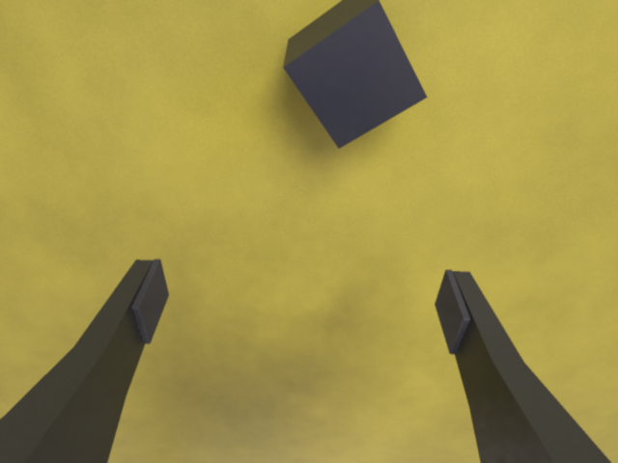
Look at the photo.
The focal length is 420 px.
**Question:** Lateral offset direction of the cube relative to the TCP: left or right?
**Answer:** Right.

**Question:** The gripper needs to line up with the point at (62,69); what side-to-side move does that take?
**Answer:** 8.2 centimetres to the left.

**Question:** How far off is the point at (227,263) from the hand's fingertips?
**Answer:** 6.8 centimetres.

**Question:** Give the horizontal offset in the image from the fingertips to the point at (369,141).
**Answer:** 2.4 centimetres to the right.

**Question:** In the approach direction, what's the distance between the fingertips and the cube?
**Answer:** 1.5 centimetres.

